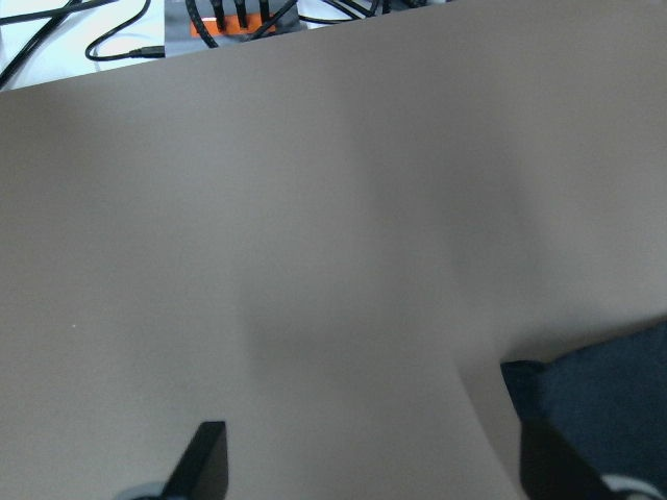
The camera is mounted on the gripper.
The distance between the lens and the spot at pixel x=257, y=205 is 0.268 m.
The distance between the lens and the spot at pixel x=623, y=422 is 0.237 m.
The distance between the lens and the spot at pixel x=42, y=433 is 0.226 m.
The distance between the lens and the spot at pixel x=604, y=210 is 0.274 m.
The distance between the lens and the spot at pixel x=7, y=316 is 0.243 m.
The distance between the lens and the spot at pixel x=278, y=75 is 0.290 m.
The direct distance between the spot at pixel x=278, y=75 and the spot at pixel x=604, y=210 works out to 0.204 m.
